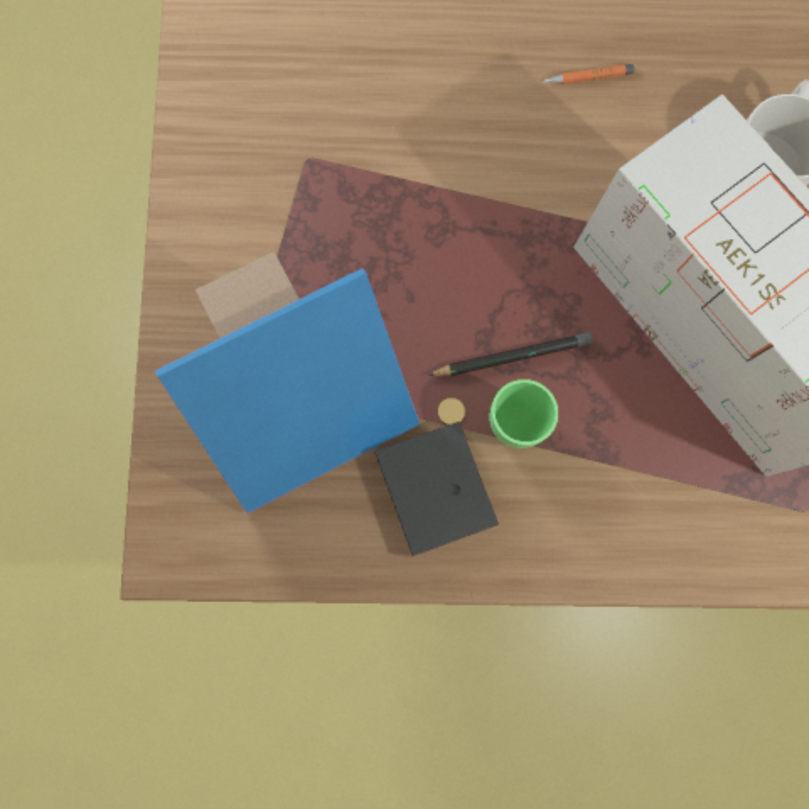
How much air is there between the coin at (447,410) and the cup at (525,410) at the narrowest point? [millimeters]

24

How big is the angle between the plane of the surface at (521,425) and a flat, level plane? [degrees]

0

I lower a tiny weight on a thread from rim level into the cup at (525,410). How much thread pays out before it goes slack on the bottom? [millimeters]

50

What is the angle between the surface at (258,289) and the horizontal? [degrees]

0

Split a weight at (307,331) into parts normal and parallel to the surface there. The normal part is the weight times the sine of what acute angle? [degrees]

34

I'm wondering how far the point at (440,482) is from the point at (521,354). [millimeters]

134

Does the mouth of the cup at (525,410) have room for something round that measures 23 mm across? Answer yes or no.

yes

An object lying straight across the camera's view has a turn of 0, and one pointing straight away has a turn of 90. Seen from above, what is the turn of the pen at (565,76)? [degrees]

9

